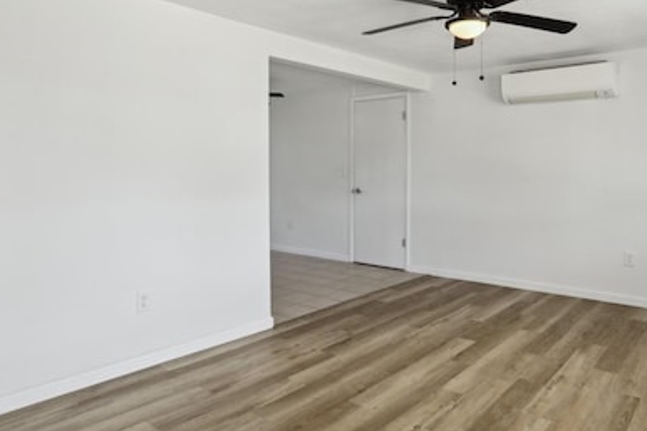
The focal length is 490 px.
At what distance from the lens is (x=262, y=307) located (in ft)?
12.9

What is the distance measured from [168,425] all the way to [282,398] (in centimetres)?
58

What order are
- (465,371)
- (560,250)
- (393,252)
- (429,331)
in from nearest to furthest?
1. (465,371)
2. (429,331)
3. (560,250)
4. (393,252)

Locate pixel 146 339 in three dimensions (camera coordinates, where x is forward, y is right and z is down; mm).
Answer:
(3257, -1100, 768)

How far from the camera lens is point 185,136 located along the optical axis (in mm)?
3328

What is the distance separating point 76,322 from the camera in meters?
2.94

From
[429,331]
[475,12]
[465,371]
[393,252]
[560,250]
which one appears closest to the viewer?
[475,12]

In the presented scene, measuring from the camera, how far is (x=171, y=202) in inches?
130

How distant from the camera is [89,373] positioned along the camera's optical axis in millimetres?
3009

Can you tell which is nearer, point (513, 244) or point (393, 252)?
point (513, 244)

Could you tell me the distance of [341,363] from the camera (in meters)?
3.24

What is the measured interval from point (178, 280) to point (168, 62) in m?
1.43

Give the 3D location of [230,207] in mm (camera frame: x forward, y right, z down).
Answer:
(3650, -666, -72)

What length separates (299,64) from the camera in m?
4.04

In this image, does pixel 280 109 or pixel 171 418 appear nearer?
pixel 171 418

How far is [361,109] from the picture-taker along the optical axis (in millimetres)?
6156

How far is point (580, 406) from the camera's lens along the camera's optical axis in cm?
259

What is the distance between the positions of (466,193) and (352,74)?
1870mm

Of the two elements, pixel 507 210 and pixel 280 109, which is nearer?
pixel 507 210

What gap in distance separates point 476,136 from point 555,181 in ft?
3.12

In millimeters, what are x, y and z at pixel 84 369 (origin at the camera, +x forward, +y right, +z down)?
(2993, -1352, 868)

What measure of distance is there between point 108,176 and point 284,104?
4320 mm

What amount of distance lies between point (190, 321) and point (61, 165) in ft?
4.30
